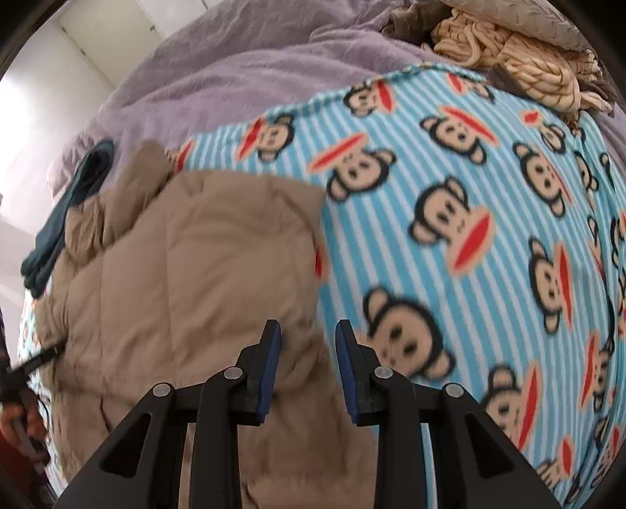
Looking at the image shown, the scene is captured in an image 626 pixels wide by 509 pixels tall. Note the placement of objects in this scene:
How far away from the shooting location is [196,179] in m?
0.214

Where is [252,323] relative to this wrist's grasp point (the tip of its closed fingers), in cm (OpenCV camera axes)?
(-3.4, -0.3, 1.2)

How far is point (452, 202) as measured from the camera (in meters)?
0.170

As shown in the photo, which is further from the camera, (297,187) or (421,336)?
(297,187)

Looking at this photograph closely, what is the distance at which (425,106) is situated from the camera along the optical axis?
208mm

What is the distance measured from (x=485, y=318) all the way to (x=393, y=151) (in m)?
0.170

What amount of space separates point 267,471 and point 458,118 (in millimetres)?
357

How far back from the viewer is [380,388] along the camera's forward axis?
0.070 m

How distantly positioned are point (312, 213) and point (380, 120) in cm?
15.7

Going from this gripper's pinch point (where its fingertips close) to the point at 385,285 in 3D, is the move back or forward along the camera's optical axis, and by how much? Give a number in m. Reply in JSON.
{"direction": "forward", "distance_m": 0.035}

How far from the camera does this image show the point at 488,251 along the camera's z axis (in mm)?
147

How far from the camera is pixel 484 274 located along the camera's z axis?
0.143m

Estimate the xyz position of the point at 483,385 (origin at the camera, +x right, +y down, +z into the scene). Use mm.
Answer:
(119, 80, 116)

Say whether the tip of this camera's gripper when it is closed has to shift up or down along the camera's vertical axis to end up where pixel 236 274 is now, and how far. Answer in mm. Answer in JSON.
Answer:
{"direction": "up", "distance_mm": 32}

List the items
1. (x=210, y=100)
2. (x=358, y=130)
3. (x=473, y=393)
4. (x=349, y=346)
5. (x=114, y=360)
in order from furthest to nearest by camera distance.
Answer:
1. (x=210, y=100)
2. (x=358, y=130)
3. (x=114, y=360)
4. (x=473, y=393)
5. (x=349, y=346)

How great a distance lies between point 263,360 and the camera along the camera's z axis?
8.4 centimetres

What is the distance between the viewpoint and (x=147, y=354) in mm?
144

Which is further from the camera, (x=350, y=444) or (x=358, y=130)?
(x=358, y=130)

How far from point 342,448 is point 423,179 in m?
0.216

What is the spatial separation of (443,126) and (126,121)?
69.6cm

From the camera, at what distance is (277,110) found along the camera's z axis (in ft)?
0.862

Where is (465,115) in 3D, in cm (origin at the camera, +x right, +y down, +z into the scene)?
(17.3, -16.7, 18.3)

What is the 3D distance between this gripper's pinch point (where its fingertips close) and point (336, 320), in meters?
0.040

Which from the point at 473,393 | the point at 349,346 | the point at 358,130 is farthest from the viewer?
the point at 358,130

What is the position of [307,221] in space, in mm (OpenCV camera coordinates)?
(0, -33, 173)

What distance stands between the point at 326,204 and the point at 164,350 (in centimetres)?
17.4

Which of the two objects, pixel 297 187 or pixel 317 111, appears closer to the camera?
pixel 297 187
